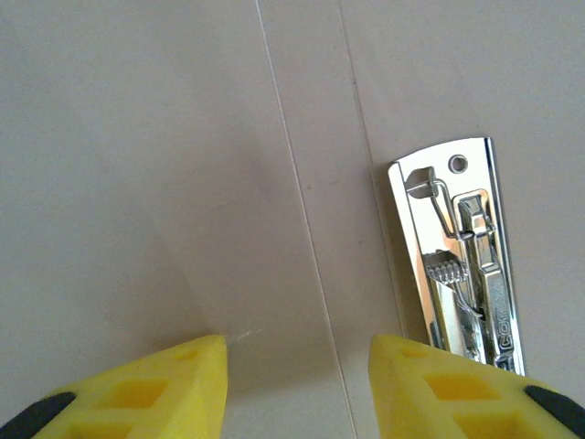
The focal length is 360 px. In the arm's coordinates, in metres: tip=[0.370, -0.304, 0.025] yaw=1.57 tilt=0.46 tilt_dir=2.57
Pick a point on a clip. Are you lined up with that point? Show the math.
Clip: pixel (462, 256)
Spot straight below the gripper: (295, 347)
Gap right in the picture: about 0.049 m
Gap up in the picture: about 0.023 m
Picture right, in the arm's axes = (cos(yaw), sin(yaw)) = (cos(1.57), sin(1.57)) = (0.001, 1.000)
Picture up, in the arm's axes = (-sin(yaw), cos(yaw)) = (-1.000, 0.001)
Move = gap right * picture right + gap up * picture up = 0.049 * (0.001, 1.000) + 0.023 * (-1.000, 0.001) = (-0.023, 0.049) m
Goal = tip + move = (0.370, -0.304) + (-0.023, 0.049) = (0.347, -0.255) m
Length of the move = sqrt((-0.023)^2 + 0.049^2) = 0.054 m
Lined up (within 0.02 m)? 0.054 >= 0.02, so no
